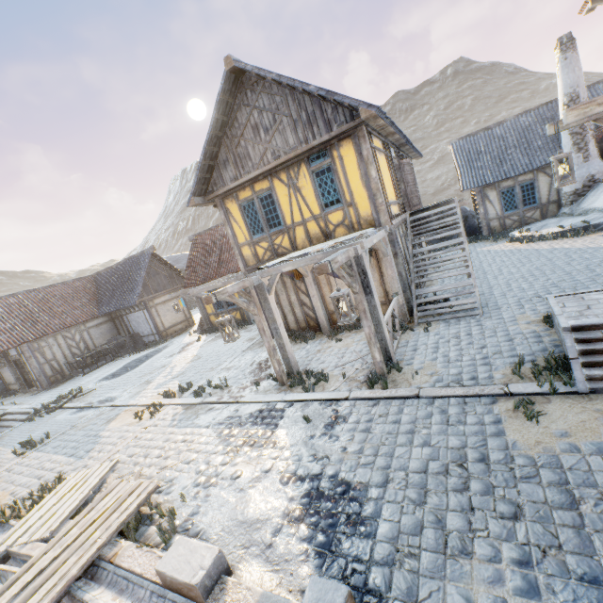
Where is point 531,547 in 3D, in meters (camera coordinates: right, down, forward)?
(2.23, 2.38, 2.92)

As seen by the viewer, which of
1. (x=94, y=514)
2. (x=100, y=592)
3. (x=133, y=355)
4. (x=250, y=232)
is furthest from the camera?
(x=133, y=355)

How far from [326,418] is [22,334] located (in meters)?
20.2

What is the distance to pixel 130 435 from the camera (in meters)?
8.12

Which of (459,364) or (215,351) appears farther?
(215,351)

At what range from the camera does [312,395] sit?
693cm

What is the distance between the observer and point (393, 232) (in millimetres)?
9164

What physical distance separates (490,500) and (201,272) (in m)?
16.3

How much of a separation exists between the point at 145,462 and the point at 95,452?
232 centimetres

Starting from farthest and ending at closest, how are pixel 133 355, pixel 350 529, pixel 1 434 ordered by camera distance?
pixel 133 355
pixel 1 434
pixel 350 529

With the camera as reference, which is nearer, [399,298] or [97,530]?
[97,530]

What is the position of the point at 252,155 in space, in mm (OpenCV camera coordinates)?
(-1601, -4802, 9945)

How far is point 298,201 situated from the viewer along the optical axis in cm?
1002

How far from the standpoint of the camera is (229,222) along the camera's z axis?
37.6ft

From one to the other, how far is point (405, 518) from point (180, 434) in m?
5.62

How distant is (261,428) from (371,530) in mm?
3313

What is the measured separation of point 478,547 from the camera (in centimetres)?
306

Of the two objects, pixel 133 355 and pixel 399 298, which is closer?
pixel 399 298

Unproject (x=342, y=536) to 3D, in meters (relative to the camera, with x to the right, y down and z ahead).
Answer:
(0.49, 2.83, 3.63)

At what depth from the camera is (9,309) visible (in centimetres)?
1844

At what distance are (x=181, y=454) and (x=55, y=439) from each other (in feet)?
20.7

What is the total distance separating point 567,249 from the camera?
439 inches

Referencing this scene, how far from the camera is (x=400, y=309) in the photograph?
9.35 metres
